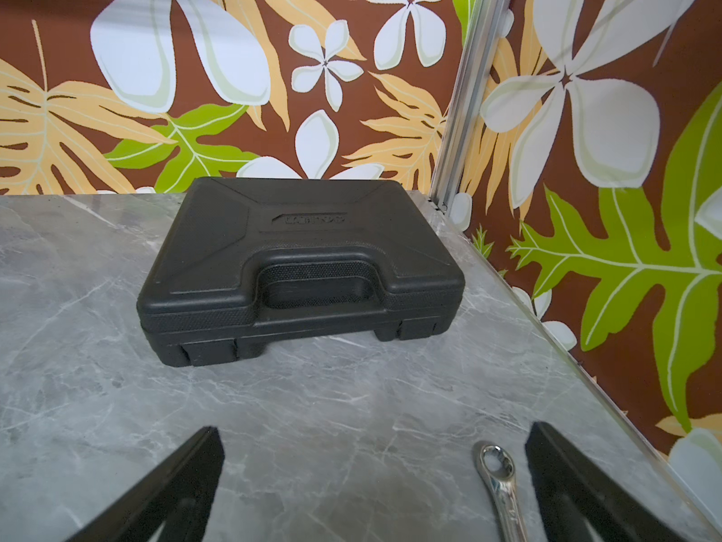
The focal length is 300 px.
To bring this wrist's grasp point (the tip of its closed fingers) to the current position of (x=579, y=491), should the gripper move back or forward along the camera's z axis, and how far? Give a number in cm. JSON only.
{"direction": "back", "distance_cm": 2.2}

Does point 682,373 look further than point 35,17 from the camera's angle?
No

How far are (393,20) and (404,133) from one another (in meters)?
0.139

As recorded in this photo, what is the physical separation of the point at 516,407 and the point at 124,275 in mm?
361

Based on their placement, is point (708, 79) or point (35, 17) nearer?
point (708, 79)

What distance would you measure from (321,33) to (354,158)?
15.8cm

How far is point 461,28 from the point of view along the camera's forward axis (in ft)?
1.384

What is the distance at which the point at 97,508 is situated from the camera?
163mm

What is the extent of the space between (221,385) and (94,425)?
7.3cm

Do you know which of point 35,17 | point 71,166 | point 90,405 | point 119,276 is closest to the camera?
point 90,405

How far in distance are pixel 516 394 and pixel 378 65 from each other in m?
0.414

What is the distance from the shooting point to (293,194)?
310mm

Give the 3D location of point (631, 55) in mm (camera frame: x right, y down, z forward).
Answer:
(234, -174, 257)

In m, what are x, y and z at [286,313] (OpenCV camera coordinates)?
(-0.053, 0.028, 0.217)

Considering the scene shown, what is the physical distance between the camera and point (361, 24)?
39.0 centimetres

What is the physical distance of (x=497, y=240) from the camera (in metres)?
0.444

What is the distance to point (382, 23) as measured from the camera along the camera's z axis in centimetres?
39.5

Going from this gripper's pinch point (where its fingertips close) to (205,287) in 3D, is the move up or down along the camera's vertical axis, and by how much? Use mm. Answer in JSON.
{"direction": "up", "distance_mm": 40}

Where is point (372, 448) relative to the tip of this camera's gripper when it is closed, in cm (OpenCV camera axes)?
(0.5, 5.8, 10.3)

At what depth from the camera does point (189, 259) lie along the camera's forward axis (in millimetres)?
218

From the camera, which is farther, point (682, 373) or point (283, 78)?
point (283, 78)

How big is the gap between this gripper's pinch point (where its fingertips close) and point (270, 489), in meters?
0.118

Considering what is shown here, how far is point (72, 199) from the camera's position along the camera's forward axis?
383 mm

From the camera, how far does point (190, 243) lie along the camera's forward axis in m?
0.232

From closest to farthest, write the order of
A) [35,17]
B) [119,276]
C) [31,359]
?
[31,359] < [119,276] < [35,17]

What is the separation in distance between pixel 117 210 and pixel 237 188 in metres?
0.185

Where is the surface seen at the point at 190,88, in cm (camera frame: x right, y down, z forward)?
(-21.4, -21.4, 38.4)
